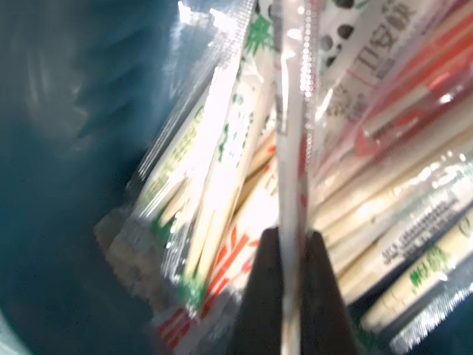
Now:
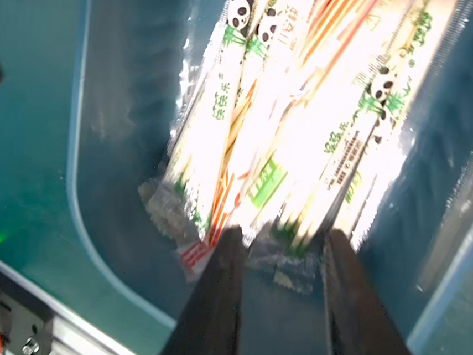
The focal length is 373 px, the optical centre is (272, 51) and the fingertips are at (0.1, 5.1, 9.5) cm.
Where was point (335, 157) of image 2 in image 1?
[407, 225]
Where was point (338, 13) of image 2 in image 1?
out of view
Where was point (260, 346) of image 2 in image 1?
out of view
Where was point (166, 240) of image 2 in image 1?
[136, 303]
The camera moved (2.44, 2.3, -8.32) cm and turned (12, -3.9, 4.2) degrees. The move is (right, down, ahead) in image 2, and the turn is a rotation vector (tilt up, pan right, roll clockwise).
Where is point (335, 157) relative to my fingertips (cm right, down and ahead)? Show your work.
In image 1: (407, 225)
Lens distortion: small
Without the rotation = (407, 225) rotated by (-12, 3.9, -4.2) degrees = (475, 326)
Shift in y = 326 − 157 = 169 px
Pixels from centre = 326 − 51 = 275 px
Depth = (focal length × move down − pixels from centre × move ahead) ÷ shift = (373 × 2.3 − 275 × (-8.32)) ÷ 169 = (857.9 − (-2288)) ÷ 169 = 3145.9 ÷ 169 = 18.6 cm
Right of the camera ≈ 3.1 cm
Down from the camera ≈ 4.9 cm
Offset = (right, down, depth) − fingertips = (3.1, 4.9, 18.6) − (0.1, 5.1, 9.5) = (3.0, -0.2, 9.1) cm
Between the fingers? no
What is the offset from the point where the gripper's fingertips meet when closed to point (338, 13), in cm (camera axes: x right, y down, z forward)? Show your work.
In image 1: out of view, so can't triangulate
Depth ≈ 16.1 cm
Right of the camera = (x − centre x) × depth ÷ focal length = (338 − 272) × 16.1 ÷ 373 = 2.8 cm
Down from the camera = (y − centre y) × depth ÷ focal length = (13 − 51) × 16.1 ÷ 373 = -1.6 cm
Offset = (right, down, depth) − fingertips = (2.8, -1.6, 16.1) − (0.1, 5.1, 9.5) = (2.7, -6.7, 6.6) cm
Between the fingers? no
